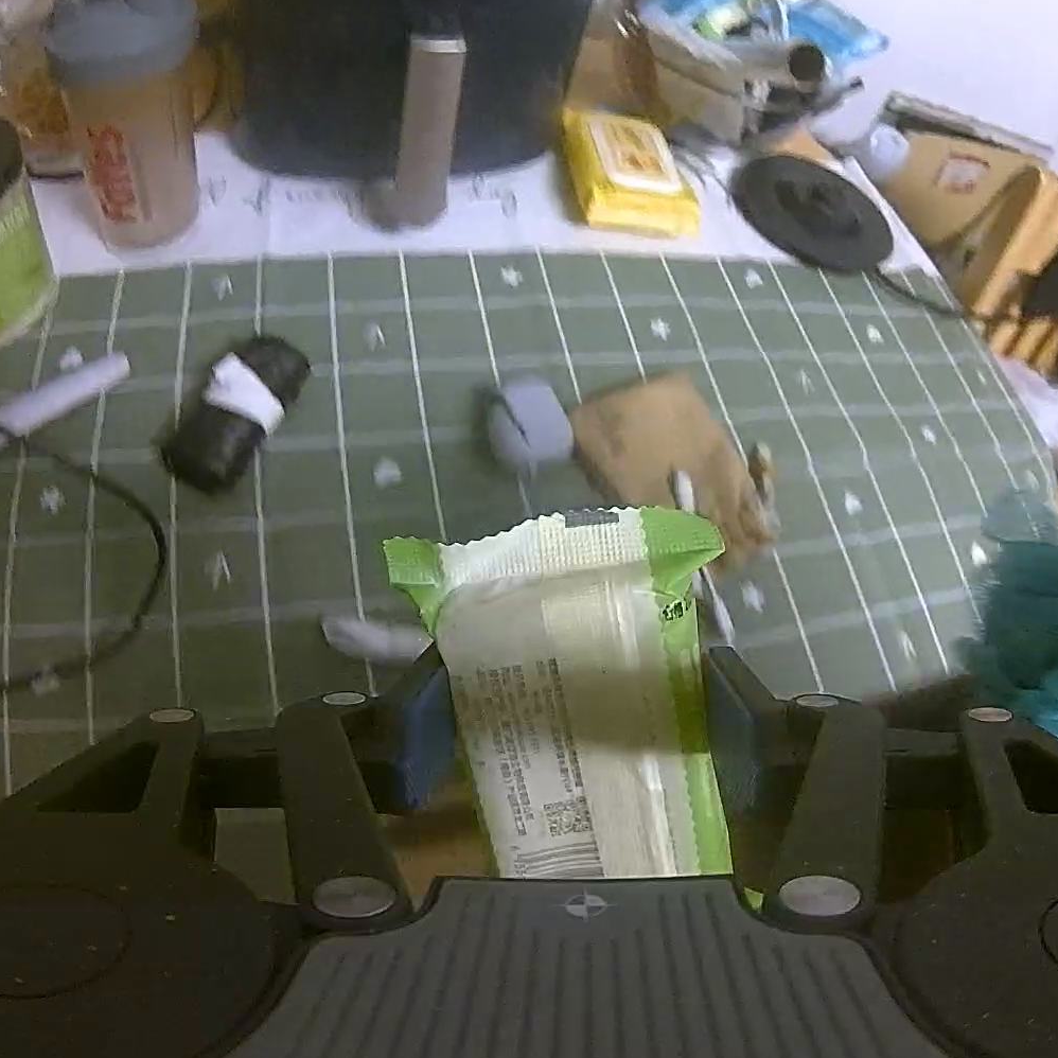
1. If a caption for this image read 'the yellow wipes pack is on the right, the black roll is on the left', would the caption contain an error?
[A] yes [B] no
B
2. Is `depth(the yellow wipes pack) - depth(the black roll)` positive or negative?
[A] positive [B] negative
A
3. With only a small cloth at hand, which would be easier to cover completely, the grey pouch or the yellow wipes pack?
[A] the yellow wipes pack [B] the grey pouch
B
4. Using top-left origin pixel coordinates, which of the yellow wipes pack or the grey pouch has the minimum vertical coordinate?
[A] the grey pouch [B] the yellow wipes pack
B
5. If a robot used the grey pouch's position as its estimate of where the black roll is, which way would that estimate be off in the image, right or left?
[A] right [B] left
A
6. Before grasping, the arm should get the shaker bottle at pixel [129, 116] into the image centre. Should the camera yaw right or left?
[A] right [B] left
B
